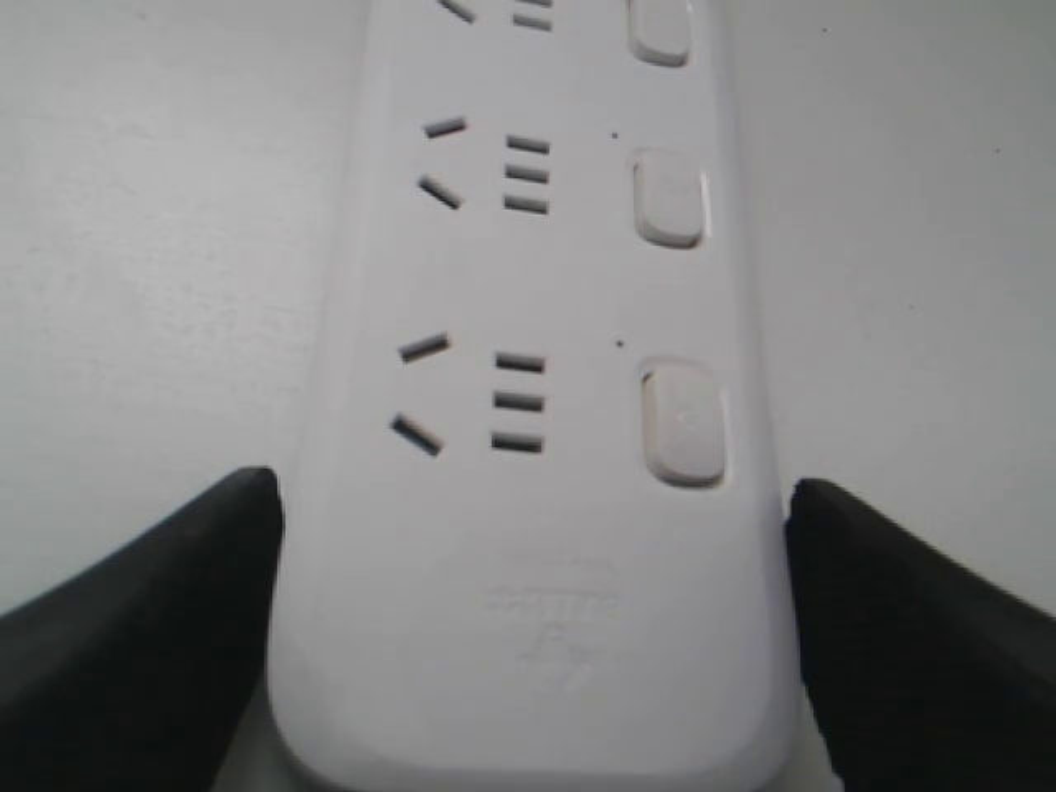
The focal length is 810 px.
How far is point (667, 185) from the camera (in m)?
0.12
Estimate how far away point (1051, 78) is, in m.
0.21
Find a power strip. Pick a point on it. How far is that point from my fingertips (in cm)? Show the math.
Where the fingertips would meet: pixel (536, 575), depth ~ 12.0 cm
Power strip: pixel (533, 594), depth ~ 9.0 cm
Forward = object depth - fingertip depth = 9.0 - 12.0 = -3.0 cm
Right of the fingertips ~ -0.1 cm
Down from the fingertips ~ -0.6 cm
Distance = sqrt(forward**2 + right**2 + down**2) = sqrt((-3.0)**2 + (-0.1)**2 + (-0.6)**2) = 3.1 cm
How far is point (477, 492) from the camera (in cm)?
9.3
